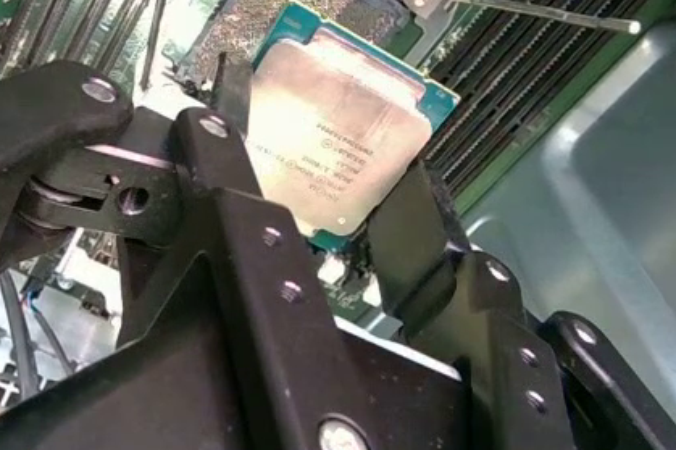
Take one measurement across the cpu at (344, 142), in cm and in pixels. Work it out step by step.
Physical size ≈ 4.1 cm
Endpoints: (249, 84), (399, 176)
Size in pixels = √((399 − 249)² + (176 − 84)²) = 176 px
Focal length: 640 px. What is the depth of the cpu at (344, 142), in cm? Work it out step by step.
Depth = focal length × physical size ÷ size in pixels = 640 × 4.1 ÷ 176 = 14.9 cm
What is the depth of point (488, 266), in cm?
12.2
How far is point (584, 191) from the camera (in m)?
0.19
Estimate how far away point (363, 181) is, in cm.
15.1
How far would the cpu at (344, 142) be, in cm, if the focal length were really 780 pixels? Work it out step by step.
Depth = focal length × physical size ÷ size in pixels = 780 × 4.1 ÷ 176 = 18.2 cm
